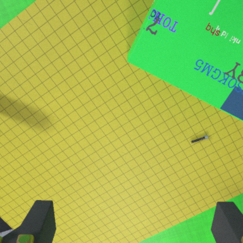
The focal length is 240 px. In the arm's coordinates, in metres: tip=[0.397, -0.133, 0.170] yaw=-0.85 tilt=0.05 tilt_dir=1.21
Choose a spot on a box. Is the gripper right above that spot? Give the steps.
Box: pixel (216, 50)
Where the gripper would land: (131, 130)
Error right in the picture ≈ 0.060 m
Error up in the picture ≈ 0.087 m
Picture right, in the arm's axes = (cos(yaw), sin(yaw)) = (cos(-0.85), sin(-0.85)) = (0.660, -0.751)
Picture up, in the arm's axes = (-sin(yaw), cos(yaw)) = (0.751, 0.660)
Move = error right × picture right + error up × picture up = 0.060 × (0.660, -0.751) + 0.087 × (0.751, 0.660) = (0.105, 0.012) m
Target = tip + move = (0.397, -0.133) + (0.105, 0.012) = (0.502, -0.121) m
Length of the move = √(0.105² + 0.012²) = 0.106 m
Lined up (within 0.02 m)? 0.106 ≥ 0.02, so no
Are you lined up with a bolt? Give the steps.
Bolt: pixel (199, 139)
Where the gripper would land: (131, 130)
Error right in the picture ≈ 0.072 m
Error up in the picture ≈ -0.007 m
Picture right, in the arm's axes = (cos(yaw), sin(yaw)) = (cos(-0.85), sin(-0.85)) = (0.660, -0.751)
Picture up, in the arm's axes = (-sin(yaw), cos(yaw)) = (0.751, 0.660)
Move = error right × picture right + error up × picture up = 0.072 × (0.660, -0.751) + (-0.007) × (0.751, 0.660) = (0.042, -0.059) m
Target = tip + move = (0.397, -0.133) + (0.042, -0.059) = (0.439, -0.192) m
Length of the move = √(0.042² + (-0.059)²) = 0.072 m
Lined up (within 0.02 m)? 0.072 ≥ 0.02, so no
